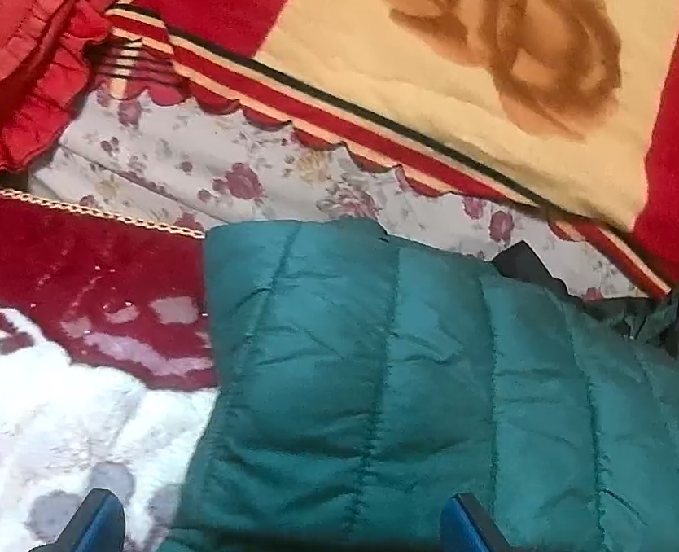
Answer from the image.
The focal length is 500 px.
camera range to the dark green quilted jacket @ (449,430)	0.170 m
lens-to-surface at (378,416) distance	0.168 m
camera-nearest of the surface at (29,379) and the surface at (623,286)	The surface at (29,379)
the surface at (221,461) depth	0.149 m
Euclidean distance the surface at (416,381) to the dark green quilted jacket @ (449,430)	0.023 m
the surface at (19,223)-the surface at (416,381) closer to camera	The surface at (416,381)
